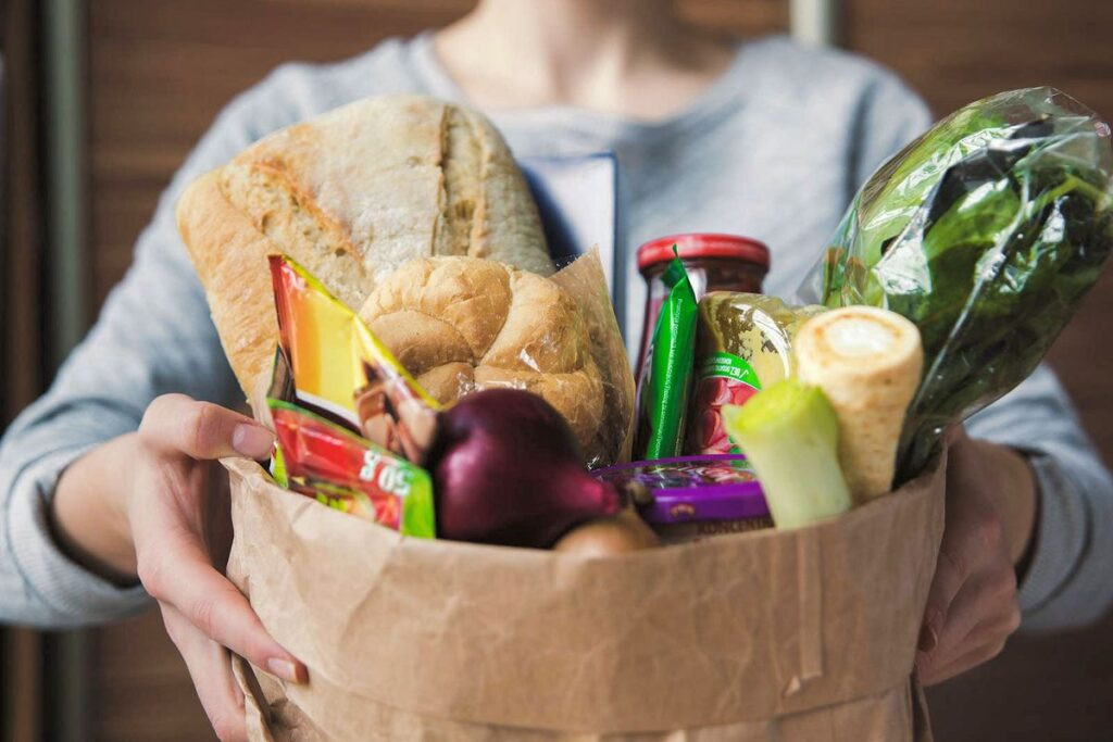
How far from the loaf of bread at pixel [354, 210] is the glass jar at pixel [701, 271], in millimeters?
206

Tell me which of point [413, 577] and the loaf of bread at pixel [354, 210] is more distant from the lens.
loaf of bread at pixel [354, 210]

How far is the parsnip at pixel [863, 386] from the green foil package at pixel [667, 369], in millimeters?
151

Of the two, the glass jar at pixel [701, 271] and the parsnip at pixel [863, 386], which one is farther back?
glass jar

